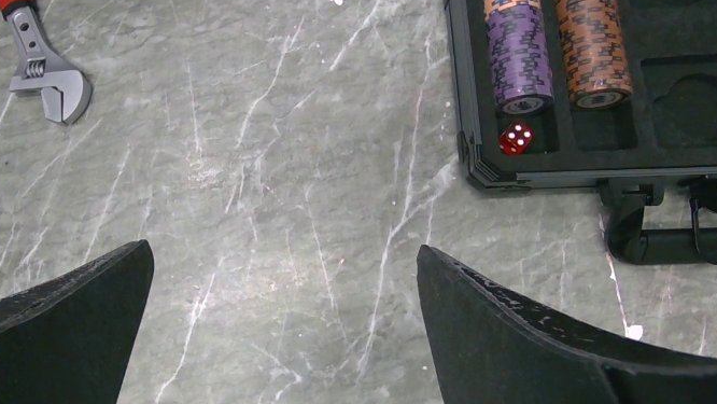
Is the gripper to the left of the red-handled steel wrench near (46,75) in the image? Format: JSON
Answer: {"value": false}
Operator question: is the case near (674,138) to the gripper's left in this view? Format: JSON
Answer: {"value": false}
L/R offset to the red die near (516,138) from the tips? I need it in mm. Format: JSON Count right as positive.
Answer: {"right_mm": 157}
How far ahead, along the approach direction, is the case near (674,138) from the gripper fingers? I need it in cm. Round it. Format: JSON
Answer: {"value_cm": 16}
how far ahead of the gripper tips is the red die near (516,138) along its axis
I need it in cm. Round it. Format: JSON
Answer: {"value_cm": 16}
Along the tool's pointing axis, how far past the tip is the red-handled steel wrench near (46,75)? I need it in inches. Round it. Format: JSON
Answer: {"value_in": 10}
